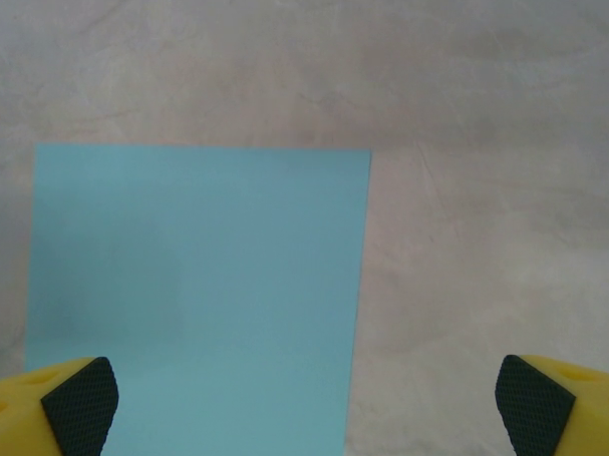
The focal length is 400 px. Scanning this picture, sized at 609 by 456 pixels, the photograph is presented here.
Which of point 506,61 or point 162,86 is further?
point 162,86

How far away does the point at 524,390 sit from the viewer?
83 millimetres

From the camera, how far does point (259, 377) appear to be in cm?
17.5

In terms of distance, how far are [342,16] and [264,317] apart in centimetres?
13.0

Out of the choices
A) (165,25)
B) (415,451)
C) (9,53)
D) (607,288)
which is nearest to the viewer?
(607,288)

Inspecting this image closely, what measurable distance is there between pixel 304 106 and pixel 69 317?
0.555 feet

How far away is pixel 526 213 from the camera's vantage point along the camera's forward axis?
0.14 meters

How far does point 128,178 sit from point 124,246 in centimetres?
3.4

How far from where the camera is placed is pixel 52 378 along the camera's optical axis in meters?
0.08

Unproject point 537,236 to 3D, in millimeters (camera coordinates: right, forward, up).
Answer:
(82, 138, -3)

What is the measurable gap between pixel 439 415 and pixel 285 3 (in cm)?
17.9

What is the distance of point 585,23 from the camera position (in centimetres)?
13.3

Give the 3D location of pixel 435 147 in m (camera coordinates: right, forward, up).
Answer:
(0.049, 0.149, 0.030)

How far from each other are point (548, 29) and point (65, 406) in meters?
0.18

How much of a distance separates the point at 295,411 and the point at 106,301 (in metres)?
0.11

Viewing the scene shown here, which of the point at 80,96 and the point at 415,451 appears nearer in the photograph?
the point at 415,451

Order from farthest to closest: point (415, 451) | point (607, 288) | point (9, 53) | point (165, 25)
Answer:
1. point (9, 53)
2. point (165, 25)
3. point (415, 451)
4. point (607, 288)

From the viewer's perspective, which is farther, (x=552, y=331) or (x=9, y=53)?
(x=9, y=53)

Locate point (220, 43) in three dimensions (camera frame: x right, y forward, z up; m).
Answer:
(-0.038, 0.178, 0.084)

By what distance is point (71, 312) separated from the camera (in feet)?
0.69

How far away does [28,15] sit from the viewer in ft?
0.71

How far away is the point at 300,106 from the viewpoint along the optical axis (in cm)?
16.6

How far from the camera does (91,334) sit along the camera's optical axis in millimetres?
207
